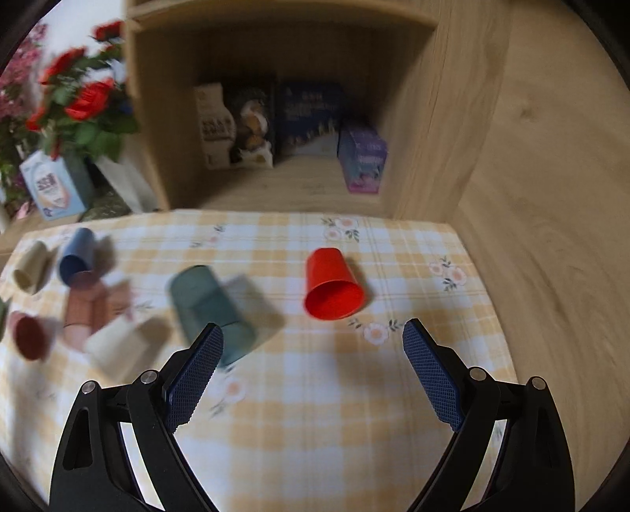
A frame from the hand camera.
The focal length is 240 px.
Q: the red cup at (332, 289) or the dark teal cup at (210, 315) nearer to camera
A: dark teal cup
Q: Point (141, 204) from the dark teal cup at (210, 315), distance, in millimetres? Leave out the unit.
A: 367
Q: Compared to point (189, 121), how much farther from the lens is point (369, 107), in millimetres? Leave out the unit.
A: 95
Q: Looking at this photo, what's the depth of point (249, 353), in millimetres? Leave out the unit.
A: 243
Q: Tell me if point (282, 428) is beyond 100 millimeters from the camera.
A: Yes
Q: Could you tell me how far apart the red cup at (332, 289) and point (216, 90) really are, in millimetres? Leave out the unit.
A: 478
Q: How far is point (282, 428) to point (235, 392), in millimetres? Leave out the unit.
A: 60
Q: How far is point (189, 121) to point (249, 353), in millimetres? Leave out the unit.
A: 470
